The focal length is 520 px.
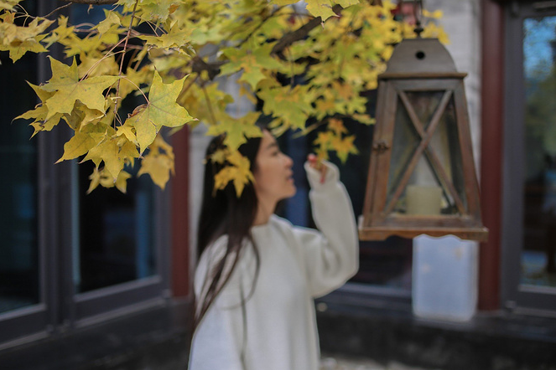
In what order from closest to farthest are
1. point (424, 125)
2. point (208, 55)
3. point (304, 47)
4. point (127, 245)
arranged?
point (424, 125), point (208, 55), point (304, 47), point (127, 245)

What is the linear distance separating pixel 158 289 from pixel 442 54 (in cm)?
301

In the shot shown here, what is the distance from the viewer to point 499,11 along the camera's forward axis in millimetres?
3248

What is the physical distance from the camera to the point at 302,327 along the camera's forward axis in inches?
76.1

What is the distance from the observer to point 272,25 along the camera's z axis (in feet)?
4.91

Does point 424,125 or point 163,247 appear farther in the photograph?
point 163,247

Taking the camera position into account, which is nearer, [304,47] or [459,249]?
[304,47]

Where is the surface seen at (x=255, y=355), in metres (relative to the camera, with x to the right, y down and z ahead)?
(-0.08, 0.58, 1.76)

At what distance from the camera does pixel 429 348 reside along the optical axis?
309cm

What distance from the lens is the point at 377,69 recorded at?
7.14ft

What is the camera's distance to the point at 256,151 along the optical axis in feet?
6.32

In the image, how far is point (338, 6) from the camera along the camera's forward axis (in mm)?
1342

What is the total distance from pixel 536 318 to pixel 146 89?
2736 mm

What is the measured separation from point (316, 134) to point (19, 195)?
1977mm

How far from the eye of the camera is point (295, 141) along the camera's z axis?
3816mm

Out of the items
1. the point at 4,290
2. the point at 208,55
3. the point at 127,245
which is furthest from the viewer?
the point at 127,245

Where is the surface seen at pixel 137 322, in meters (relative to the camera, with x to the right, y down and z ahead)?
(-0.87, 0.86, 3.27)

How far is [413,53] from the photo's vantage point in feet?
4.17

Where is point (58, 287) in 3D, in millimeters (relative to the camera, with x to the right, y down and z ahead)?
(-1277, 597, 3050)

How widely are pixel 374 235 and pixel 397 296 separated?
248cm

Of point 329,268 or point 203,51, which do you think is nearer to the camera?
point 329,268

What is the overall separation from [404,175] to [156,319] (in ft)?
8.33

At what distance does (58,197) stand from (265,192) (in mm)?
1620
